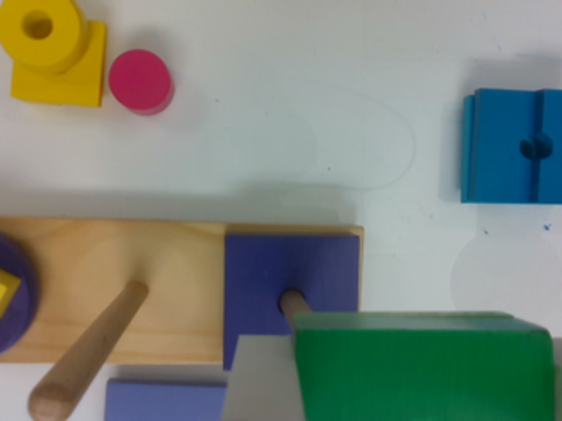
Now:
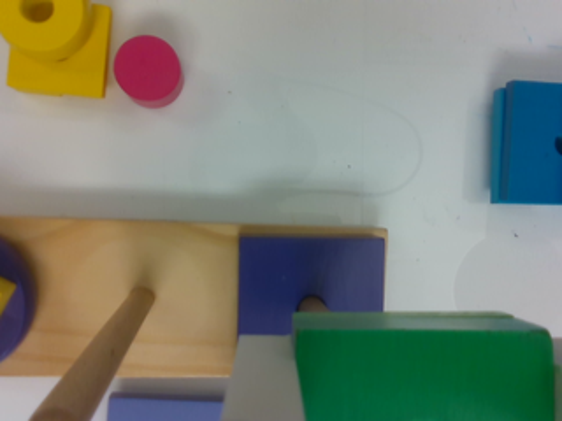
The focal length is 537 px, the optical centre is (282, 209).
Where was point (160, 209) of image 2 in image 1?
[153, 209]
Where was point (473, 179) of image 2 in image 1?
[445, 180]
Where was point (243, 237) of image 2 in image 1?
[229, 235]
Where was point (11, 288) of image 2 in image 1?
[16, 282]
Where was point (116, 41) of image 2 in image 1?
[111, 55]
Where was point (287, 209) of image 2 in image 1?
[271, 209]
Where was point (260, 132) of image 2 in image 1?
[246, 137]
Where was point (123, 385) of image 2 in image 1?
[120, 371]
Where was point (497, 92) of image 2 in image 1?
[467, 98]
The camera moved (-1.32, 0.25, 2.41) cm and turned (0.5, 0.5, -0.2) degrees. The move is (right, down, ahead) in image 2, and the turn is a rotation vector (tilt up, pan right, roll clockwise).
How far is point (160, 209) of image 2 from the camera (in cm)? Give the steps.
Same point in image 1: (153, 209)
Lens distortion: small
Corrected for the turn = (153, 209) rotated by (-0.5, -0.5, 0.2) degrees = (148, 213)
Disparity in x = 148 - 160 = -12 px
Pixels from centre = 148 - 282 = -134 px
Depth = (focal length * move right - pixels from centre * move ahead) / disparity = (537 * (-1.32) - (-134) * 2.41) / (-12) = (-708.84 - (-322.94)) / (-12) = -385.9 / (-12) = 32.2 cm
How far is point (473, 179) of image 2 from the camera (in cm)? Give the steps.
Same point in image 1: (445, 180)
Lens distortion: small
Corrected for the turn = (445, 180) rotated by (-0.5, -0.5, 0.2) degrees = (440, 185)
Disparity in x = 440 - 473 = -33 px
Pixels from centre = 440 - 282 = 158 px
Depth = (focal length * move right - pixels from centre * move ahead) / disparity = (537 * (-1.32) - 158 * 2.41) / (-33) = (-708.84 - 380.78) / (-33) = -1089.62 / (-33) = 33.0 cm
